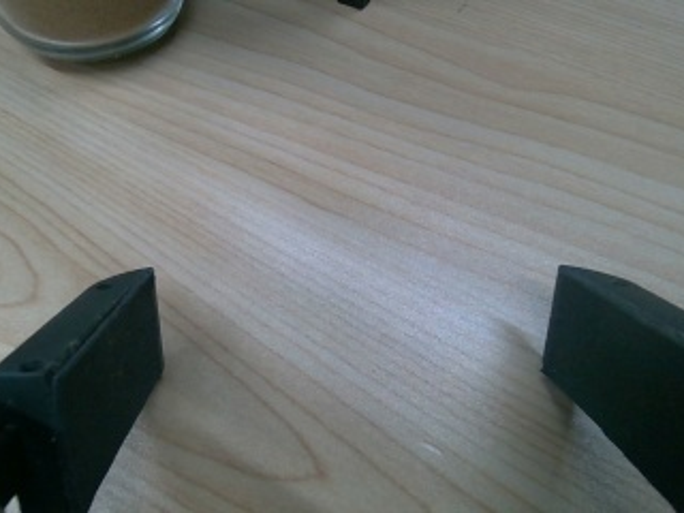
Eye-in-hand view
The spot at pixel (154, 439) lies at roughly 9.0 cm from the camera.
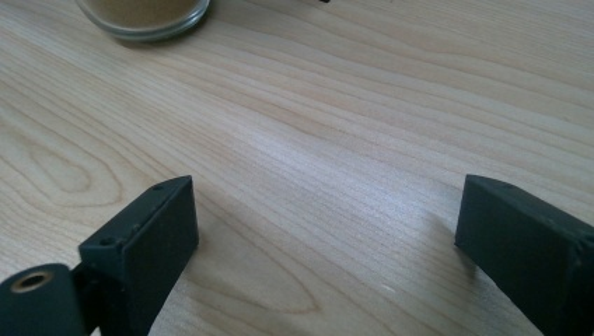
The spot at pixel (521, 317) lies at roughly 8.8 cm from the camera.
